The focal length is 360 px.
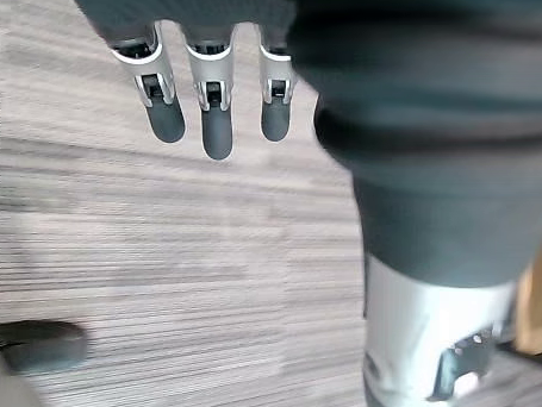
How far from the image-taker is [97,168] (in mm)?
497

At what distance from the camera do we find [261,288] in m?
0.651

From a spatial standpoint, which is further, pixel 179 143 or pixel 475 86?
pixel 179 143

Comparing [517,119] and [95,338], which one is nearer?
[517,119]

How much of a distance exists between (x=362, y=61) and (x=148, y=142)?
529mm

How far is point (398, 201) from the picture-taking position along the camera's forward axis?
0.059 m

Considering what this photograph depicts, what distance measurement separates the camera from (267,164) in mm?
645

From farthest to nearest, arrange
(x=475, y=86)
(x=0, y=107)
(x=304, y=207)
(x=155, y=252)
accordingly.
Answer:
(x=304, y=207)
(x=155, y=252)
(x=0, y=107)
(x=475, y=86)

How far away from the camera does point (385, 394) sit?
78mm

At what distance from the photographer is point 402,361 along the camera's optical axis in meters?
0.073

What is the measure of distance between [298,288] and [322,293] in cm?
5.9

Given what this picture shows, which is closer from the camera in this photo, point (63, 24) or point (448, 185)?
point (448, 185)

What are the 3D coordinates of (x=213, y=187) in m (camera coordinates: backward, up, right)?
(-0.593, 0.028, -0.096)

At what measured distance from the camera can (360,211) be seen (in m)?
0.070

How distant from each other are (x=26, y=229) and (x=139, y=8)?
0.491 meters

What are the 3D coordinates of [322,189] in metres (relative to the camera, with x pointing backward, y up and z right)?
(-0.711, 0.028, 0.100)

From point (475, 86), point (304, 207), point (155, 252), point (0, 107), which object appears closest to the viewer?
point (475, 86)

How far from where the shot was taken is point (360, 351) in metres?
0.780

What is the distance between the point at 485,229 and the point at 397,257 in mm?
15

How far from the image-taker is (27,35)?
448 mm

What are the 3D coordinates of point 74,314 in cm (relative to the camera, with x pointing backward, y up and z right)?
(-49.4, -15.6, -27.7)

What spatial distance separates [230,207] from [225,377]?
29.7cm

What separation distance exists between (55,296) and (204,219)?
23.8cm
